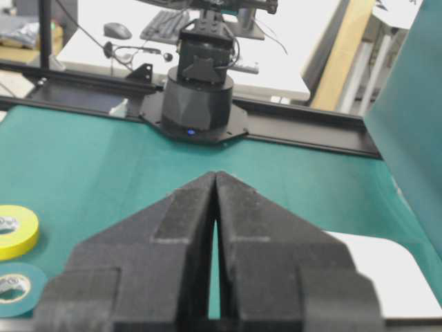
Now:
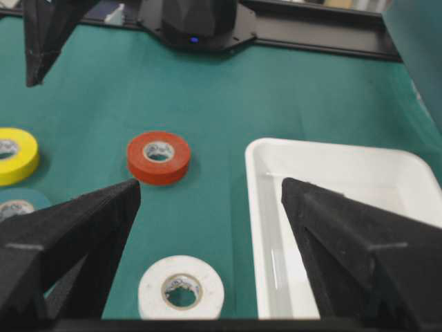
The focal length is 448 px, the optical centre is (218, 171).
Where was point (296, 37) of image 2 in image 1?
[284, 133]
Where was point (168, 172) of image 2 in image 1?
hidden
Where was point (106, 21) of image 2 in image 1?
[110, 113]
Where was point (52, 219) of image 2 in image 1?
on the gripper
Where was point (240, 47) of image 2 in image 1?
[233, 140]
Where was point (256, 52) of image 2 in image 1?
[247, 146]
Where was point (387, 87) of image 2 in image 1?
[370, 181]
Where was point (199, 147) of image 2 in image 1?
hidden
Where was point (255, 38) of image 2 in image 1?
[246, 133]
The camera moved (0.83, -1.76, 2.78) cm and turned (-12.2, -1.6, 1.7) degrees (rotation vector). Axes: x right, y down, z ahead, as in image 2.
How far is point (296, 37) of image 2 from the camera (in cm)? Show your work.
Match in image 1: (284, 133)
Lens distortion: small
With the camera's turn undone = (284, 133) rotated by (12.2, 1.6, -1.7) degrees = (297, 31)
Parallax in y = 31 - 37 = -6 px, too small to triangulate
Depth by eye: about 79.2 cm
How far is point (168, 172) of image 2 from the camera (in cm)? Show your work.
Match in image 1: hidden, so can't triangulate
Depth by eye: about 49.8 cm
